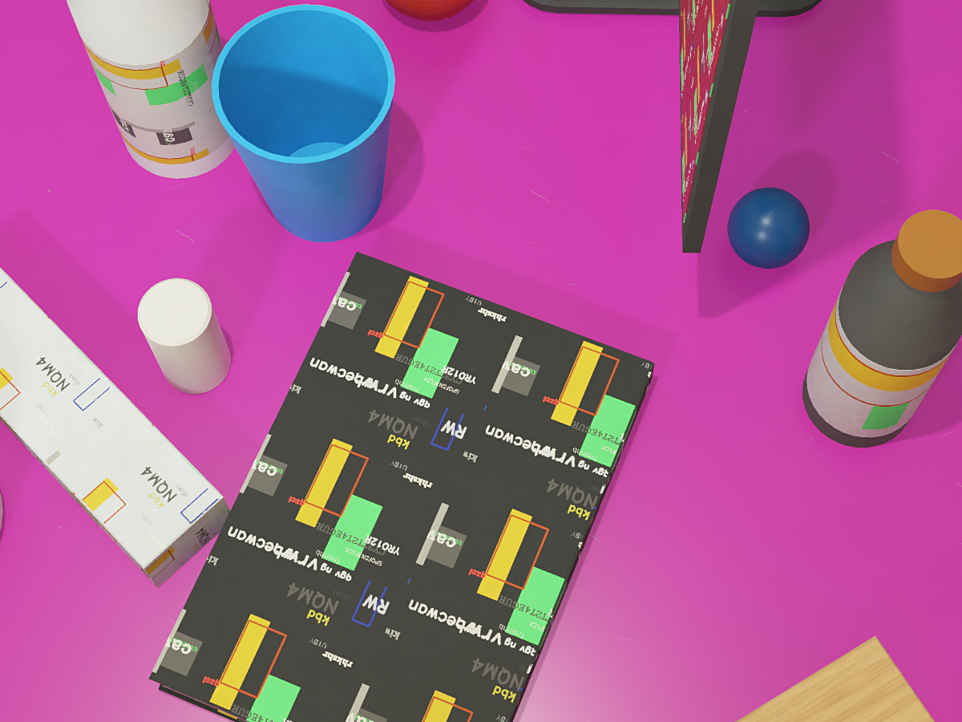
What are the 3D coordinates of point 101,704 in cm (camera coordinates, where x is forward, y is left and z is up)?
(79.4, 17.2, -15.5)

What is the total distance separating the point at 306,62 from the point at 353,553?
0.774 ft

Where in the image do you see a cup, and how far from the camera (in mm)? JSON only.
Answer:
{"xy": [307, 111], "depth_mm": 873}

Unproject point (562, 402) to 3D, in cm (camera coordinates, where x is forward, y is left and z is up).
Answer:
(82.1, -3.8, -1.9)

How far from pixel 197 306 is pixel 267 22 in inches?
5.31

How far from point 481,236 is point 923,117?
0.24m

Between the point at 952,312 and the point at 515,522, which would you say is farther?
the point at 515,522

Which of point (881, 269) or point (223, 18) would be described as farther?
point (223, 18)

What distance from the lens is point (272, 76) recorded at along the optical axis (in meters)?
0.84

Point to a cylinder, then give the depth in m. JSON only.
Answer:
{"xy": [184, 335], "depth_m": 0.793}

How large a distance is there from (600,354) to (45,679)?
11.65 inches

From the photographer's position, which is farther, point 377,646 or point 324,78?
point 324,78

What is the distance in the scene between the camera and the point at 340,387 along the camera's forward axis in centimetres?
82.5

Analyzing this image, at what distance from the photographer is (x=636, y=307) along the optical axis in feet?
2.83

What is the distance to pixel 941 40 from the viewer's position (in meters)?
0.92

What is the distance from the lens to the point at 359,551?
795 millimetres

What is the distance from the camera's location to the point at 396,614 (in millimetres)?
784

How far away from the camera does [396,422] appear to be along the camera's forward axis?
2.685 feet

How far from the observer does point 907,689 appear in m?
0.73
